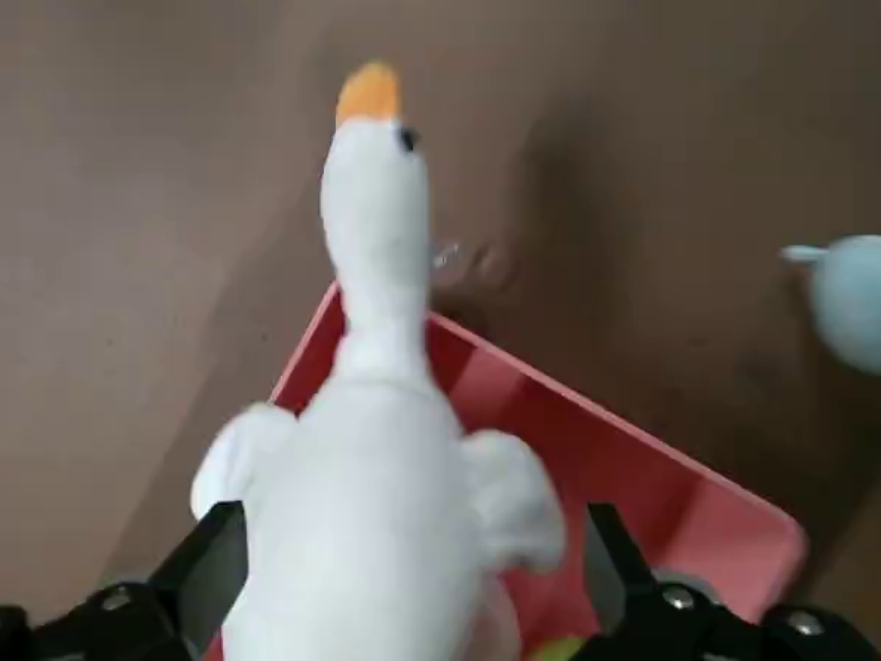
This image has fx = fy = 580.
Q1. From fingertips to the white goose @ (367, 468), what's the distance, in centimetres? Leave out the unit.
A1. 4.6

